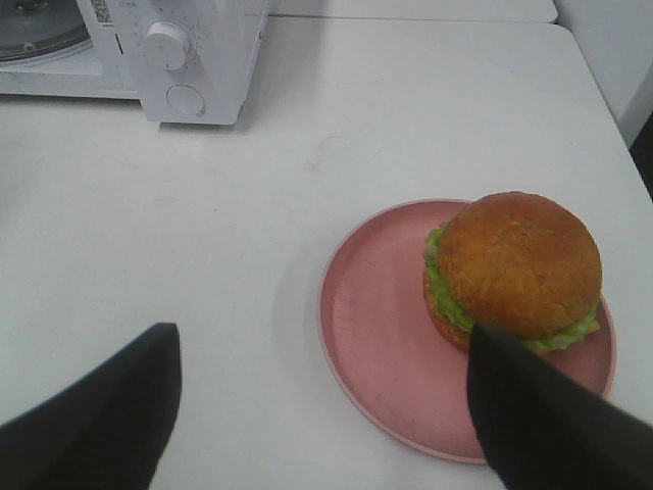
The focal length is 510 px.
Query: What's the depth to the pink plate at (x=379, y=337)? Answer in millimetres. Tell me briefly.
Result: The distance between the lens and the pink plate at (x=379, y=337) is 372 millimetres.
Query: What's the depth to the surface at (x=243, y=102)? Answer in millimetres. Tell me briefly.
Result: The distance between the lens and the surface at (x=243, y=102) is 538 millimetres.
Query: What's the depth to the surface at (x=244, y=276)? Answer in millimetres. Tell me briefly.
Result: The distance between the lens and the surface at (x=244, y=276) is 416 millimetres.
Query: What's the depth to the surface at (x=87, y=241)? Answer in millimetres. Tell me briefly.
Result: The distance between the lens and the surface at (x=87, y=241) is 442 millimetres.
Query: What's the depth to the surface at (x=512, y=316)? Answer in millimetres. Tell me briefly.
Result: The distance between the lens and the surface at (x=512, y=316) is 305 millimetres.
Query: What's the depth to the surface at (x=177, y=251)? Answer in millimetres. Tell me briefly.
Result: The distance between the lens and the surface at (x=177, y=251) is 434 millimetres.
